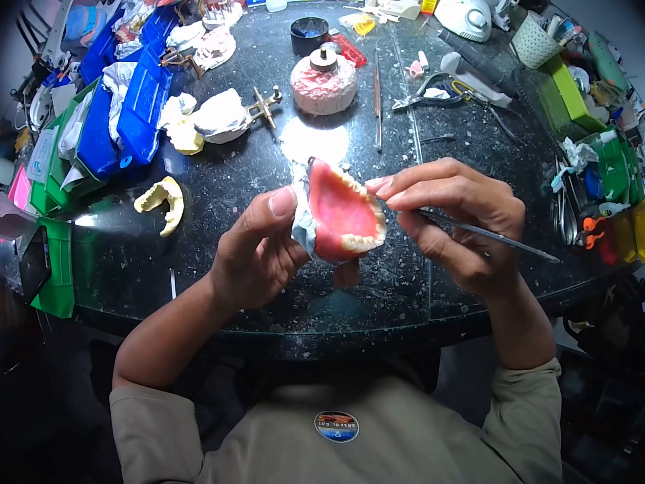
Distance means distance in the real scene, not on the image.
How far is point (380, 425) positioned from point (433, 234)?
0.708 feet

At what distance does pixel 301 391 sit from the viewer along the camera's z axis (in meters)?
0.292

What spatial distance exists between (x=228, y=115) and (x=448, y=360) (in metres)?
1.201

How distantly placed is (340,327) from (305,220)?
17.4cm

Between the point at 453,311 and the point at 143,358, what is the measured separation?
14.06 inches

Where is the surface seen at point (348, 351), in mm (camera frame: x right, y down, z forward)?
(28, 121, 255)

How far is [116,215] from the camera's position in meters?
0.261

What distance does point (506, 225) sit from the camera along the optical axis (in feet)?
0.389

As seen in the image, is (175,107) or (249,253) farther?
(175,107)

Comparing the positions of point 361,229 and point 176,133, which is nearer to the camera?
point 361,229

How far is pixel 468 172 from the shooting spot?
12.9cm

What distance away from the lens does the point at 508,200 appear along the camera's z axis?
11.5 cm

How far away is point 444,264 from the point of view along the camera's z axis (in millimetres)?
136

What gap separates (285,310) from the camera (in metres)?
0.257

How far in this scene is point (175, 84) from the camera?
10.72 inches

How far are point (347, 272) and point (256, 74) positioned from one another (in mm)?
290

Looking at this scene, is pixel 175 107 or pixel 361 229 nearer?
pixel 361 229

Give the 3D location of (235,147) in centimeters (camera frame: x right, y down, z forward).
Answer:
(-10.3, -11.1, 26.5)

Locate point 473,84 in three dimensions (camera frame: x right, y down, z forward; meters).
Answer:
(0.227, -0.237, 0.265)

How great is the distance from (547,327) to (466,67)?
1.230 ft

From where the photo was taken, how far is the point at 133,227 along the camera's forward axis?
0.261m
